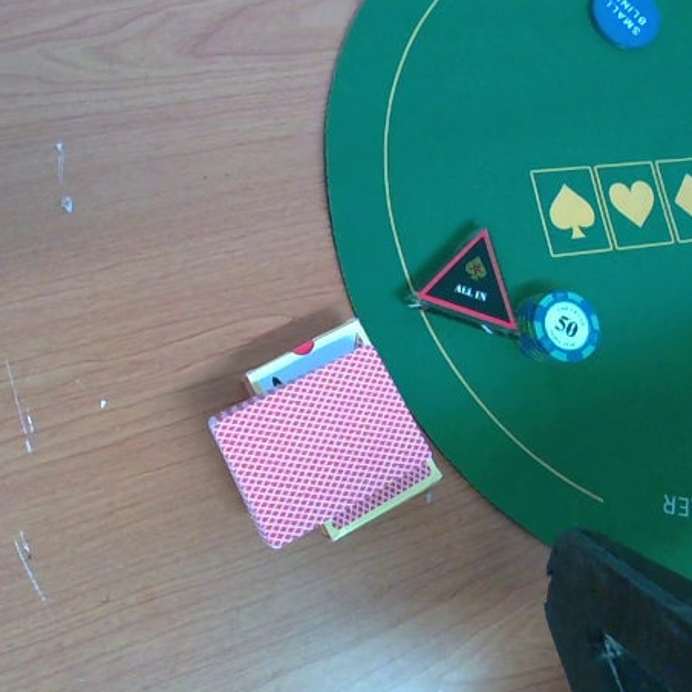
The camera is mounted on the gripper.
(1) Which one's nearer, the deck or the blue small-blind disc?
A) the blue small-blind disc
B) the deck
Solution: B
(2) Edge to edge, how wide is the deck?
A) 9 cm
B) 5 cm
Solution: A
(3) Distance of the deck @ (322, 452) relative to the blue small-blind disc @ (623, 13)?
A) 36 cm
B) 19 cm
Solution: A
